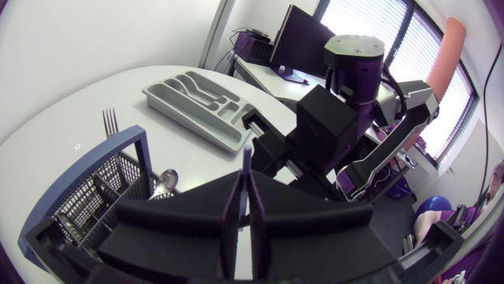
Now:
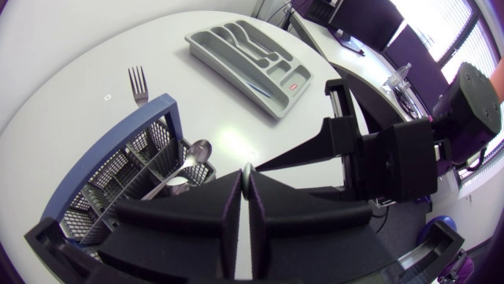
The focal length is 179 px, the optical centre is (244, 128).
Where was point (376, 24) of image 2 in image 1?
[313, 51]
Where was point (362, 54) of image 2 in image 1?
[306, 84]
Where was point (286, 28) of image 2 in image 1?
[232, 73]
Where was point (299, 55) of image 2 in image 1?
[246, 95]
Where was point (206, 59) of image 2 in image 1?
[162, 109]
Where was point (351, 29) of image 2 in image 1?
[292, 62]
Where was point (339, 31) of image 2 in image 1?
[281, 68]
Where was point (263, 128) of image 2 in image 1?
[221, 162]
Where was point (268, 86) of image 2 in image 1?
[221, 126]
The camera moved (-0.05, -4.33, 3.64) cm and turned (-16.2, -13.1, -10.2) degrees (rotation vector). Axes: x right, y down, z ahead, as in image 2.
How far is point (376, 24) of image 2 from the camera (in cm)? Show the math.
In image 1: (313, 51)
Lens distortion: too large to triangulate
Depth by eye: about 85.8 cm
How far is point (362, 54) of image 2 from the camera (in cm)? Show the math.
In image 1: (306, 84)
Lens distortion: too large to triangulate
Depth by eye: about 111.6 cm
